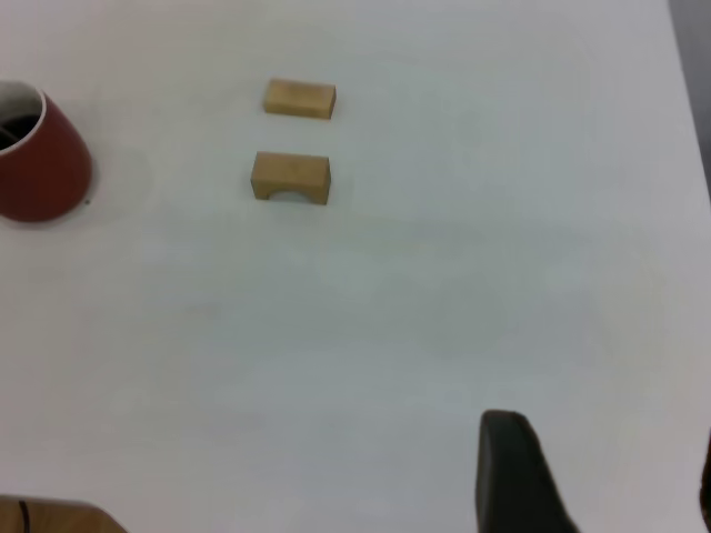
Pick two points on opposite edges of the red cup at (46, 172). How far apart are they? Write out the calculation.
Actual size ~ 9.9 cm
Edge pixels: (46, 96), (46, 220)
Size in the image = 220 - 96 = 124 px
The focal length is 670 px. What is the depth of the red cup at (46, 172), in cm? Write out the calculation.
Distance from the camera = focal length * actual size / size in the image = 670 * 9.9 / 124 = 53.5 cm
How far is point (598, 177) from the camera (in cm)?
57.1
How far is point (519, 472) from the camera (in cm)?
10.0
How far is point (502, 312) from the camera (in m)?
0.512
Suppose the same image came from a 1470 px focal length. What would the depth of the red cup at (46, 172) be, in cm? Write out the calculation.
Distance from the camera = focal length * actual size / size in the image = 1470 * 9.9 / 124 = 117.4 cm
